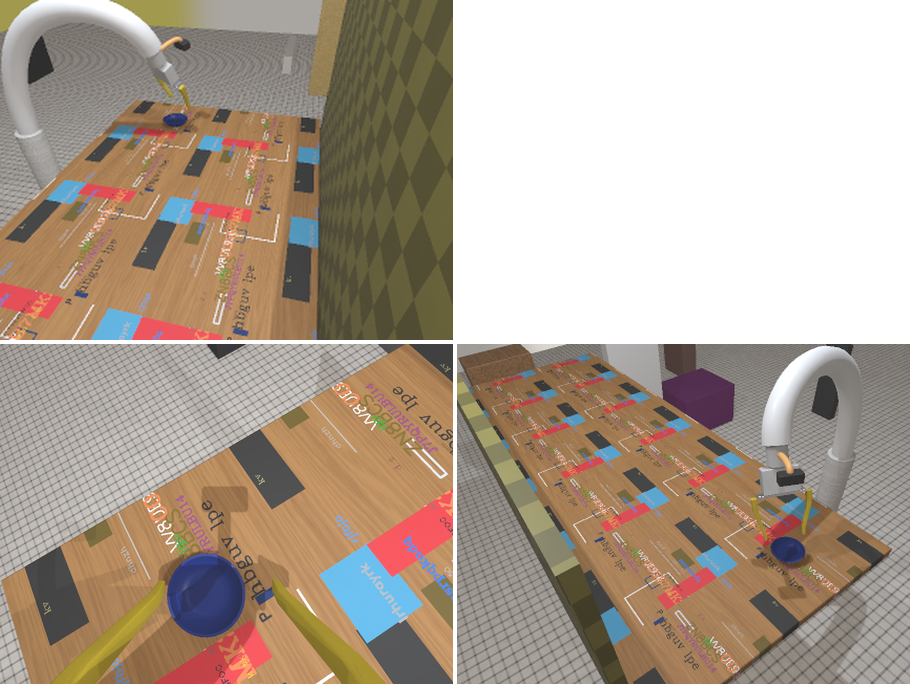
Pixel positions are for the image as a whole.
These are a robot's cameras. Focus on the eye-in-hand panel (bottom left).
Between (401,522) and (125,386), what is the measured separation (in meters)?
1.656

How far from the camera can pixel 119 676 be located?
0.238m

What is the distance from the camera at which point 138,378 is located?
4.573ft

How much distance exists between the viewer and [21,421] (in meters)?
1.379

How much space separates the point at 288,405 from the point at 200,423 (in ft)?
1.755

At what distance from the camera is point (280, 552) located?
0.258 meters

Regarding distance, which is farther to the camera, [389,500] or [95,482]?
[95,482]

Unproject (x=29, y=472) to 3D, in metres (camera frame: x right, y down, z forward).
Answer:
(-1.195, -0.251, 1.283)

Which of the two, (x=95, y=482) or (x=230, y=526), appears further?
(x=95, y=482)

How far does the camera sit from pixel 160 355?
1.428 m

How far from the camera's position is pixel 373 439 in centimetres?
28.4

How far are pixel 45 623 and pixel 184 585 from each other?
0.178 m

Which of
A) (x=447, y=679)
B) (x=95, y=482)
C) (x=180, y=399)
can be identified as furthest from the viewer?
(x=180, y=399)

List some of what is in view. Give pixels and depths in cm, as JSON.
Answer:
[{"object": "bowl", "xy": [206, 595], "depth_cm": 24.8}]

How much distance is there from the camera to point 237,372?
4.423 feet

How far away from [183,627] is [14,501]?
158.2 centimetres

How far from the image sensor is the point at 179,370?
138.5cm

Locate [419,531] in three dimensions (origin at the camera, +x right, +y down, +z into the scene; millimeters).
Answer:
(230, 21, 252)
